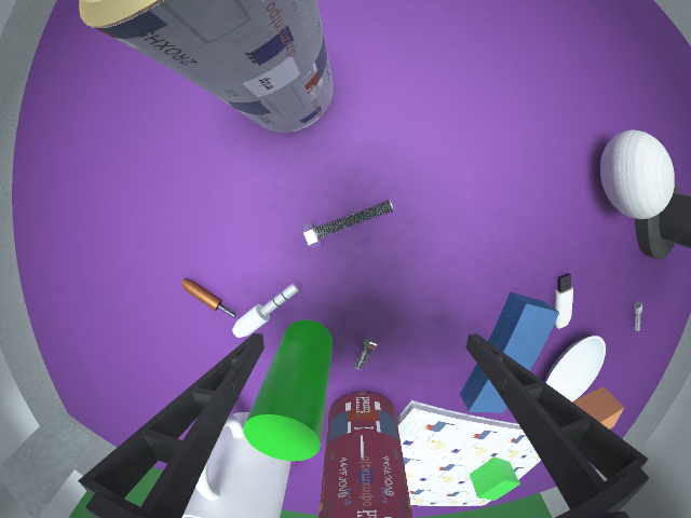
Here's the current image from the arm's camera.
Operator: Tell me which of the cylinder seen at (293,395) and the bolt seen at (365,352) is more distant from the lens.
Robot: the bolt
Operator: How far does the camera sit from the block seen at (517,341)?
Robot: 15.6 centimetres
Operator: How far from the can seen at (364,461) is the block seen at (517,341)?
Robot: 12.5 centimetres
